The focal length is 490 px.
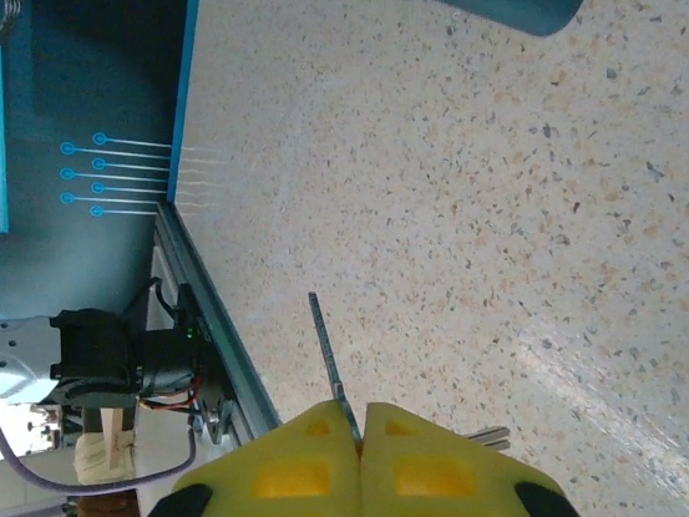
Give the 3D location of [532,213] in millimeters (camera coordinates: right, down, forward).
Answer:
(68, -16, 173)

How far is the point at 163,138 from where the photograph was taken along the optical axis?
71.8 cm

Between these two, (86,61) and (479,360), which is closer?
(479,360)

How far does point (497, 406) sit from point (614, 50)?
0.131 meters

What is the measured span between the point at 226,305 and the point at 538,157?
36.4 centimetres

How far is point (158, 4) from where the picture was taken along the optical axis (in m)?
0.631

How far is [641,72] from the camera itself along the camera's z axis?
14.0 centimetres

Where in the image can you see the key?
[328, 350]

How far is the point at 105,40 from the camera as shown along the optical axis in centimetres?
62.5

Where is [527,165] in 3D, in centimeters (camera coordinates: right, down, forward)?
(6.6, -3.4, 17.4)

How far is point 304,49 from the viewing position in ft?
1.073

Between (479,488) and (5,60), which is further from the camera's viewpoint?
(5,60)

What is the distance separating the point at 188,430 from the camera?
1.896 feet

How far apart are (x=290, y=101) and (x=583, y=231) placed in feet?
0.809

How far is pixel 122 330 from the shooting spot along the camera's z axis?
479 mm

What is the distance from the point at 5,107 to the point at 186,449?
1.597ft

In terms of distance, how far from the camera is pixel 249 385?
41.5 centimetres

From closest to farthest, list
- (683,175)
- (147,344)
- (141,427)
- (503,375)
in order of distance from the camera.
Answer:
(683,175) < (503,375) < (147,344) < (141,427)
